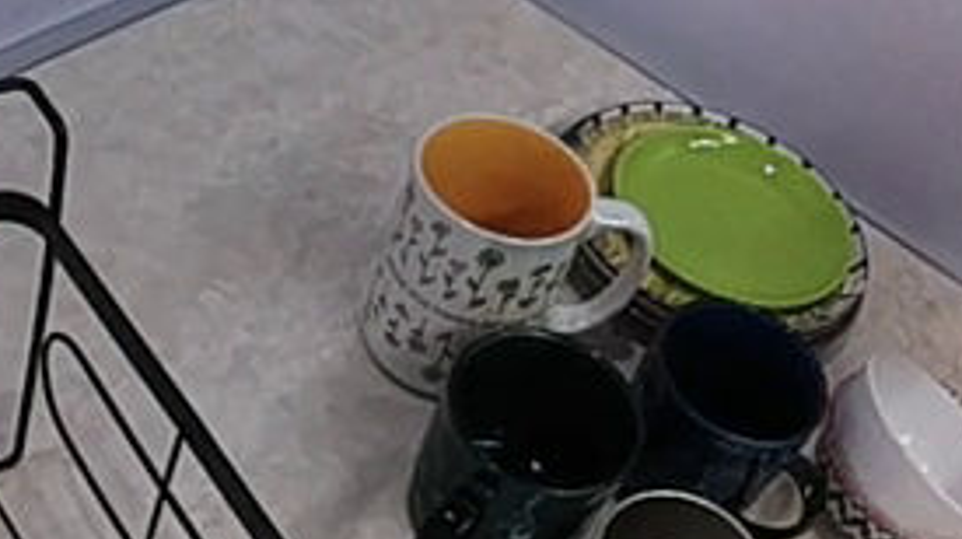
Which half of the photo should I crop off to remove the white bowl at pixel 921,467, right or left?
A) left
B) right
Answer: B)
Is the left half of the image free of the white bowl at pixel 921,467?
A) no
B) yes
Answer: B)
